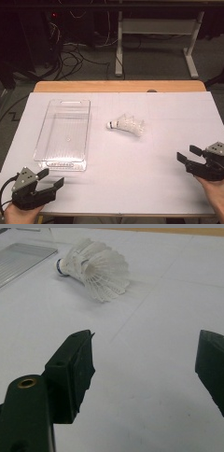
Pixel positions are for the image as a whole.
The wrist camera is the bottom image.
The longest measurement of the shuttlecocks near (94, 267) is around 9.5 centimetres.
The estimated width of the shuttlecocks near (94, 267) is 5.9 centimetres.
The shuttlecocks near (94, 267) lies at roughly 26.1 centimetres from the camera.
